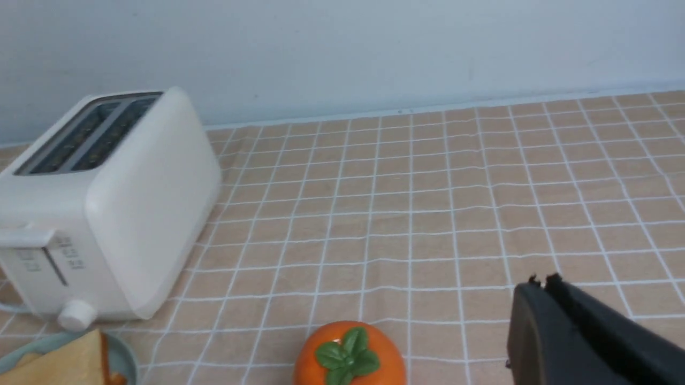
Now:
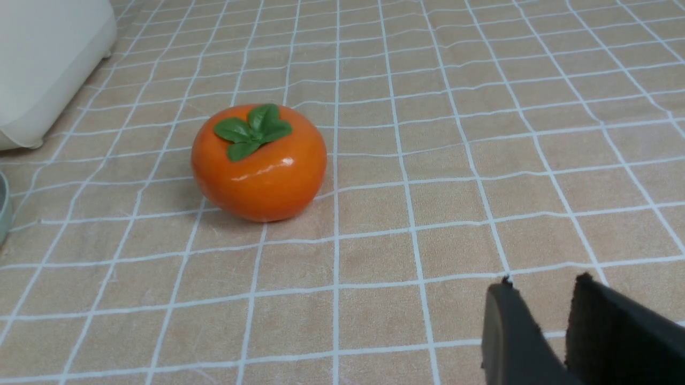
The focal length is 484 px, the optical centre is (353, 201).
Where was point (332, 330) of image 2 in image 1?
out of view
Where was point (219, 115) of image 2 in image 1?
[318, 334]
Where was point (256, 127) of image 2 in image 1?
[348, 351]
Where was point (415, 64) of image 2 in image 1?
[481, 250]
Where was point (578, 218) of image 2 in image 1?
out of view
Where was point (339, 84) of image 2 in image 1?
[411, 264]
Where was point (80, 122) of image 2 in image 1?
[190, 285]
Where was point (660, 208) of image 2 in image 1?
out of view
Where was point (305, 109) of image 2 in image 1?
[382, 296]
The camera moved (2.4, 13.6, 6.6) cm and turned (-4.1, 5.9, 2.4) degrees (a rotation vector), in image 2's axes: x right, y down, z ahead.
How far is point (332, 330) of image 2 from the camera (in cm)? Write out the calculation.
Same point in image 1: out of view, so can't triangulate
Depth by eye ≈ 25.4 cm
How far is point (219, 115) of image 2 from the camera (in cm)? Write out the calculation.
Same point in image 1: (318, 334)
Lens distortion: small
With the camera's turn undone = (318, 334) rotated by (4.1, -5.9, -2.4) degrees = (273, 301)
Parallax in y = 301 − 115 = 186 px
Pixels from centre = 301 − 201 = 100 px
Depth = (focal length × move down − pixels from centre × move ahead) / parallax = (484 × 13.6 − 100 × 6.6) / 186 = (6582.4 − 660) / 186 = 5922.4 / 186 = 31.8 cm
